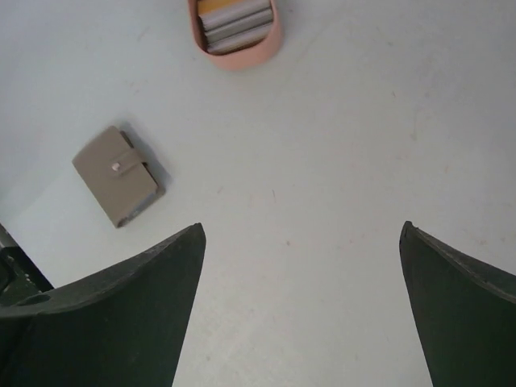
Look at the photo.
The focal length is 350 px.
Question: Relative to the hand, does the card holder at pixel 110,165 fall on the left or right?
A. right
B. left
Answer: B. left

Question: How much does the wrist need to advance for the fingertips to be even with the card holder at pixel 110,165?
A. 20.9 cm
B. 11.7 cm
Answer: A. 20.9 cm

